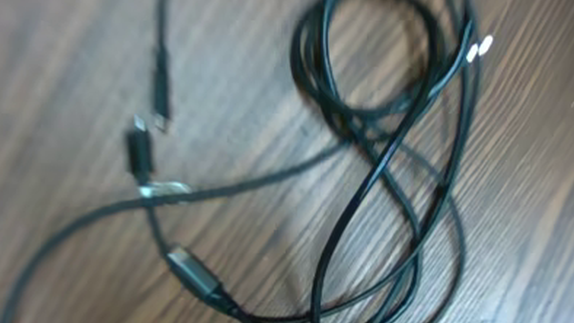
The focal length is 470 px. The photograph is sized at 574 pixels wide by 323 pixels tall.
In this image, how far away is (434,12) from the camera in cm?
26.3

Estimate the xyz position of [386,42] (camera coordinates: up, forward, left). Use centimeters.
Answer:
(6.5, 25.9, -5.5)

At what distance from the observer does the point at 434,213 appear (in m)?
0.256

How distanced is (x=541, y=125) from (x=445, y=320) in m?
0.126

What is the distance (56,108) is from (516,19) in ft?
0.827

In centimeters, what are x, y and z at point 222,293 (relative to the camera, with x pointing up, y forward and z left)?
(-6.8, 24.2, 3.3)

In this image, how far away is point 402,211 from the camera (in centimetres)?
25.7

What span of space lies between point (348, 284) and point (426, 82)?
11.9 cm

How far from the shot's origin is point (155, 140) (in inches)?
9.62

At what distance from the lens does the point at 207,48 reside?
0.249 metres

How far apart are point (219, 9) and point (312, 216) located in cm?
11.7

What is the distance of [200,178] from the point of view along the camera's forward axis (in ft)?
0.807

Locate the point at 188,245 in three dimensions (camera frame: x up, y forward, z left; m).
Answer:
(-0.043, 0.244, 0.050)

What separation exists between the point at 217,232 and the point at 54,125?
0.309 feet

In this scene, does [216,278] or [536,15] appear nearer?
[216,278]

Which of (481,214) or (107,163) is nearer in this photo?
(107,163)

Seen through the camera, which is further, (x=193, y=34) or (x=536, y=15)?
(x=536, y=15)

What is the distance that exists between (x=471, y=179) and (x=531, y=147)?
0.042m

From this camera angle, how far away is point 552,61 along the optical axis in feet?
0.885

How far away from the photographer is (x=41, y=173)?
238 mm

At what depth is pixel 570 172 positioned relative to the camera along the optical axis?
0.881ft
